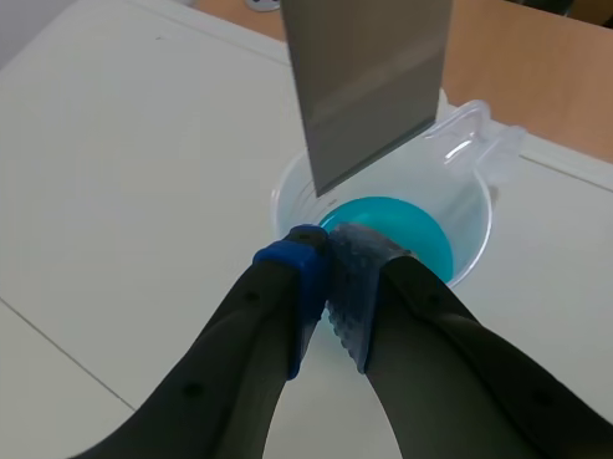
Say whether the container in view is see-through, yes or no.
Yes, it is clear.
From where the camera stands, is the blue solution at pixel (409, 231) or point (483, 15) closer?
the blue solution at pixel (409, 231)
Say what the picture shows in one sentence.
The picture shows a gripper's fingers in front of a clear container of blue liquid on a white surface, with a flat grey panel above it.
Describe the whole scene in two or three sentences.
A clear plastic container with a handle and blue liquid inside stands on a white surface. The gripper's black fingers, with blue and greyish-blue tips, reach in from the bottom and partly cover the container. A flat grey panel juts in from the top, and a brown surface is visible behind the white one.
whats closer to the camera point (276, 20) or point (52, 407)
point (52, 407)
